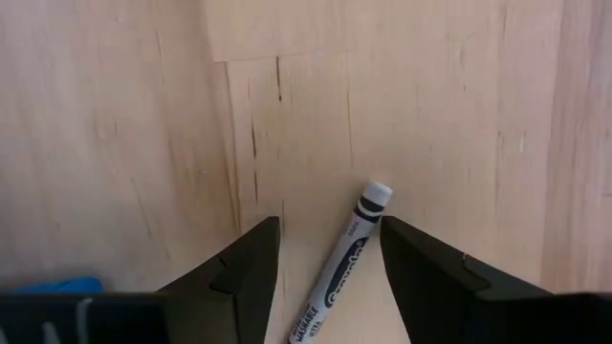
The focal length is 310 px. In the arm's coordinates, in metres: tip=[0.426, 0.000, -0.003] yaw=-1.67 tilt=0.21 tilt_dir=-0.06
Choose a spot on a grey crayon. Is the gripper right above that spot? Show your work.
Grey crayon: at (346, 266)
Spot straight below the gripper: (335, 225)
Error right in the picture ~ 0.003 m
Error up in the picture ~ -0.014 m
Picture right, in the arm's axes = (cos(yaw), sin(yaw)) = (cos(-1.67), sin(-1.67)) = (-0.099, -0.995)
Picture up, in the arm's axes = (-sin(yaw), cos(yaw)) = (0.995, -0.099)
Move = error right * picture right + error up * picture up = 0.003 * (-0.099, -0.995) + (-0.014) * (0.995, -0.099) = (-0.014, -0.002) m
New position = tip + move = (0.426, 0.000) + (-0.014, -0.002) = (0.412, -0.002) m
Length of the move = sqrt((-0.014)**2 + (-0.002)**2) = 0.014 m
Lined up (within 0.02 m)? 0.014 < 0.02, so yes
